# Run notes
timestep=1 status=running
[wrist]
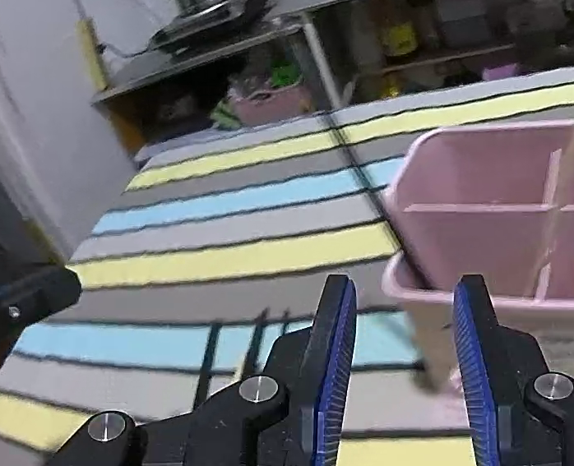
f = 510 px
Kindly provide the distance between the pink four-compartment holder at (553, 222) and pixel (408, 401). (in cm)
15.3 cm.

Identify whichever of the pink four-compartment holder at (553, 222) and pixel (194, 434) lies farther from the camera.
The pink four-compartment holder at (553, 222).

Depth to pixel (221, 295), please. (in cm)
46.6 cm.

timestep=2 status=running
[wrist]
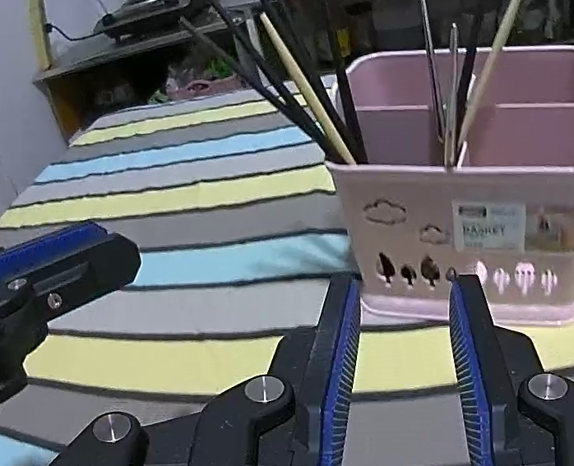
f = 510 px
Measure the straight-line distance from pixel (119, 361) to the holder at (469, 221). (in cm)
25.9 cm.

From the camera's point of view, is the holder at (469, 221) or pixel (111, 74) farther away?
Pixel (111, 74).

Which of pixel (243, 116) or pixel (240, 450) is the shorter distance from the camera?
Pixel (240, 450).

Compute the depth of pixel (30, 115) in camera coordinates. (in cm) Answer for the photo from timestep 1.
130.3 cm.

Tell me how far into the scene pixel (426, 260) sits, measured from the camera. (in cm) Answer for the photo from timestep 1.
25.6 cm.

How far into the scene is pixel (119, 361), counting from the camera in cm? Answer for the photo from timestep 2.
34.9 cm.

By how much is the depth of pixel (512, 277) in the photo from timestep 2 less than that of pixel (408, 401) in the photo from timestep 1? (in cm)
4.1 cm.

